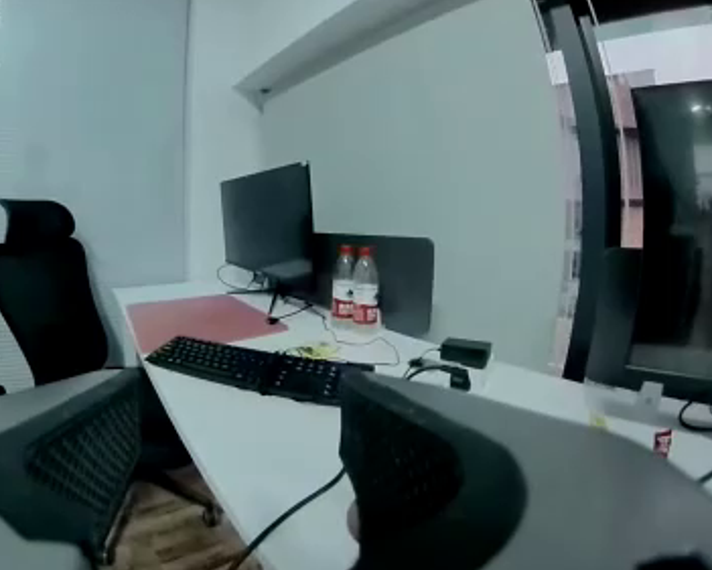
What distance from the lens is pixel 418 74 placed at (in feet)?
2.82

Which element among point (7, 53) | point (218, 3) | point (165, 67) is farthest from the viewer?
point (218, 3)

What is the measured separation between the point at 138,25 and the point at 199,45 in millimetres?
324

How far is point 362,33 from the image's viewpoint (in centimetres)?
92.9

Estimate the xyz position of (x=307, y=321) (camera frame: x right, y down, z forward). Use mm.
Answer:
(-135, 106, 889)

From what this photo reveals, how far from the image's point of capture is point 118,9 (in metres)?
0.72

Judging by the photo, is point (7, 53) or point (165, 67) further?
point (165, 67)

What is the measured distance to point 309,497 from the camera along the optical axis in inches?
12.61

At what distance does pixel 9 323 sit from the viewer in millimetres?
469

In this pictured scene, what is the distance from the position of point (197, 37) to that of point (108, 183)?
2.909ft

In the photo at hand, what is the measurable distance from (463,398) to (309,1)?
4.425 feet

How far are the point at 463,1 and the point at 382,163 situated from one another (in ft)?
1.87

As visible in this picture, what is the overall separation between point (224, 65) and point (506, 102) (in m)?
1.29

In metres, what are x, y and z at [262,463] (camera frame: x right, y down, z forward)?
(-0.099, 0.226, 0.358)

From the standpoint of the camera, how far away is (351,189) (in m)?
1.11

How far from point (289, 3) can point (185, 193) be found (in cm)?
98.4

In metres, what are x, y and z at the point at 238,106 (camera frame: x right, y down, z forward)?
(-0.546, -0.899, 1.287)

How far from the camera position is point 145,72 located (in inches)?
35.68

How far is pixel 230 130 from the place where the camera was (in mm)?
1277

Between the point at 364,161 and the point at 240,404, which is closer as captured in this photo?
the point at 240,404

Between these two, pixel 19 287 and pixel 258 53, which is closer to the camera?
pixel 19 287

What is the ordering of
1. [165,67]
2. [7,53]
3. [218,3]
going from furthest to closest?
[218,3] > [165,67] > [7,53]

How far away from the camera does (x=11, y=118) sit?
0.53m
